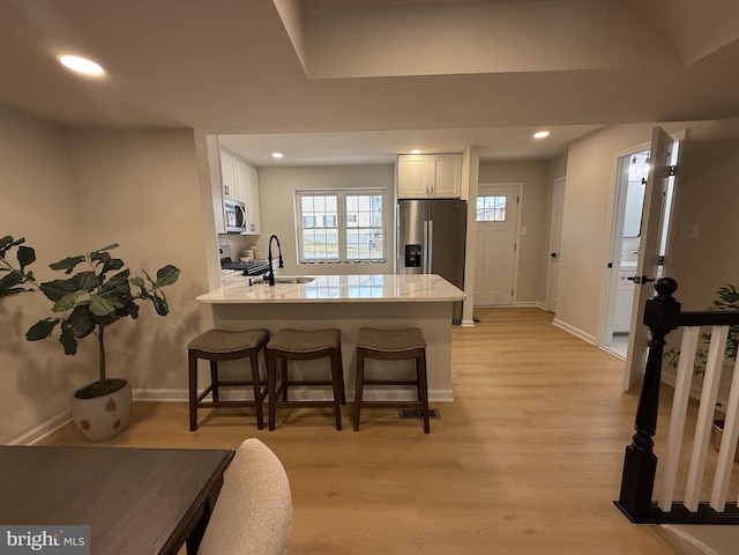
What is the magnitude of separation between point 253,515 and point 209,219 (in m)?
2.20

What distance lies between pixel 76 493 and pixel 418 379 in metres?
1.68

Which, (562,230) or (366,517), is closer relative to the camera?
(366,517)

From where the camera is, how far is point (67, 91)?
1640 mm

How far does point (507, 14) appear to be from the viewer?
1.43 m

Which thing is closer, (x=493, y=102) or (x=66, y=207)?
(x=493, y=102)

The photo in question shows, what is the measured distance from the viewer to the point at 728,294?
175 cm

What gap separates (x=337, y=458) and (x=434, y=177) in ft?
11.6

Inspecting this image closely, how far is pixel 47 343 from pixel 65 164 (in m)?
1.24

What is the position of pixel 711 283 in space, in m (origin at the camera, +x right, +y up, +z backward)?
(2.55, -0.05, -2.32)

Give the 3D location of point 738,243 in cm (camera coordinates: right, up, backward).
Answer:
(254, 23, -214)

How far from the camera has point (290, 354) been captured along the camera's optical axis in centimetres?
199

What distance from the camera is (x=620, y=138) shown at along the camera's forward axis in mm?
3162

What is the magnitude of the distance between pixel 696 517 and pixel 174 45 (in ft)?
9.90

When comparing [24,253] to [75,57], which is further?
[24,253]

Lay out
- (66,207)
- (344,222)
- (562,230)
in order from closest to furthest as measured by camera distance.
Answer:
(66,207) < (562,230) < (344,222)

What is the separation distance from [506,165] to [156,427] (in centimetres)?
535

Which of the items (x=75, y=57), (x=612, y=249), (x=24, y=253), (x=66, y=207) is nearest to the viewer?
(x=75, y=57)

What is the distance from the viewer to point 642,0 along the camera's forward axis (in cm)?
137

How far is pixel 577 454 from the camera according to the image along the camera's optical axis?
187cm

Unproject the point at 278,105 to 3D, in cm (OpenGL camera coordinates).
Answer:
(-54, 102, -185)

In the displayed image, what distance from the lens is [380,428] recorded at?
6.97ft

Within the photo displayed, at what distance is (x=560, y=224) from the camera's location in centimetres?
462
